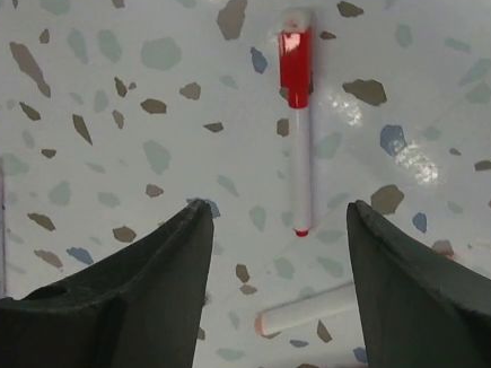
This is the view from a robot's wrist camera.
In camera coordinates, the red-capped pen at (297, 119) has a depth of 0.21 m.
